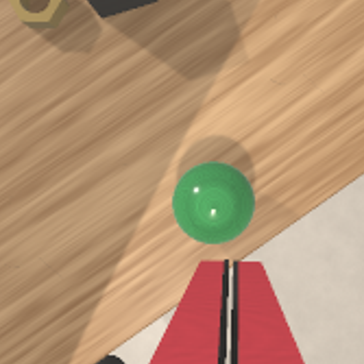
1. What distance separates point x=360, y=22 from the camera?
Close to 39.0 centimeters.
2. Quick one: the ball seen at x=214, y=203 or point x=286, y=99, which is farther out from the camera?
Point x=286, y=99 is the farther one.
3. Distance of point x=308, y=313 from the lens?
111.1 centimeters or so.
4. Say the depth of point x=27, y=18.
39.0 centimeters.
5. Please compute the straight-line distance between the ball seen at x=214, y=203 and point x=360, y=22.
21.3 centimeters
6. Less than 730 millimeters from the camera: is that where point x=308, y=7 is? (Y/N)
Y.
